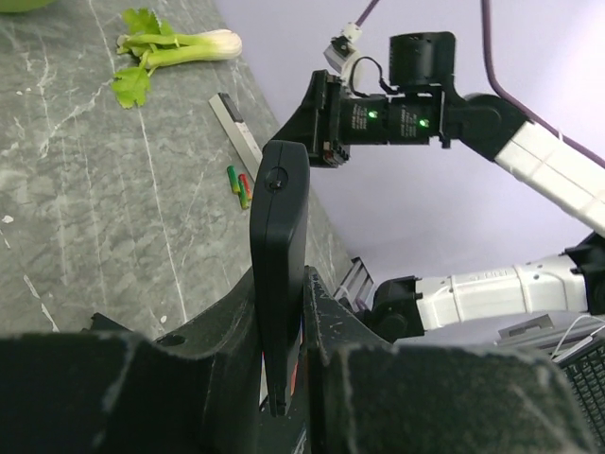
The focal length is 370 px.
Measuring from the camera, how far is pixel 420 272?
803 millimetres

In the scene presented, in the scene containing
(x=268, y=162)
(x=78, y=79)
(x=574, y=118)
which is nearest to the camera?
(x=268, y=162)

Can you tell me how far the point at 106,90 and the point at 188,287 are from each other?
229 millimetres

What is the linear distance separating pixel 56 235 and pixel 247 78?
22.10 inches

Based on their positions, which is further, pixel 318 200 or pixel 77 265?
pixel 318 200

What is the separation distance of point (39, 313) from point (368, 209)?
65.2 cm

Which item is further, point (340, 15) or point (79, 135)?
point (340, 15)

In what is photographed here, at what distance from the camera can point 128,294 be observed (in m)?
0.314

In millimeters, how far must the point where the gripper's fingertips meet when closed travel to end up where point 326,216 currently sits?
652

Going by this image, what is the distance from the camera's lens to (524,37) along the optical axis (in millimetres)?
643

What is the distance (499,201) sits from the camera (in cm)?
71.9

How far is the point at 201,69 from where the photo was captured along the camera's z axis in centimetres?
59.7

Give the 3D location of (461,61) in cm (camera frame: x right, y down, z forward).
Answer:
(29.9, -31.3, 68.3)

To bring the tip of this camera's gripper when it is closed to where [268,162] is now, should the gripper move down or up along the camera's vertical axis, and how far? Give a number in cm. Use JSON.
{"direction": "up", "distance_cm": 3.4}

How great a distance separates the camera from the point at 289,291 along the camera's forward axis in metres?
0.093

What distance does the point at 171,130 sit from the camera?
462 mm

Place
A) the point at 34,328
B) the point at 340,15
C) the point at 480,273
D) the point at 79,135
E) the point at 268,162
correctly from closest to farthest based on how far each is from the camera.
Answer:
1. the point at 268,162
2. the point at 34,328
3. the point at 79,135
4. the point at 480,273
5. the point at 340,15

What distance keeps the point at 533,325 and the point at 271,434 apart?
0.621 meters

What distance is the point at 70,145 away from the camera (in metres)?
0.328

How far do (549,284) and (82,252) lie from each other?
498 mm

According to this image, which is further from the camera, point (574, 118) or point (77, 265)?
point (574, 118)

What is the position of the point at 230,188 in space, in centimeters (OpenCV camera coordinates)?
(-10.0, -5.7, 52.0)

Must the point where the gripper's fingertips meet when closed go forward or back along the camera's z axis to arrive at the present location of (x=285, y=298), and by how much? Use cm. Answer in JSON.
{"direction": "back", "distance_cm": 5.6}

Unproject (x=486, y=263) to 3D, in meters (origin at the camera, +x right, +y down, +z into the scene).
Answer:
(0.380, 0.070, 0.756)

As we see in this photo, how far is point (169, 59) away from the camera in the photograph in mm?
488

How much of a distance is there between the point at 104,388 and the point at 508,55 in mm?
805

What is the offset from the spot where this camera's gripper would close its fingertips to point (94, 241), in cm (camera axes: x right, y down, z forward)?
(-16.7, -0.7, 15.8)
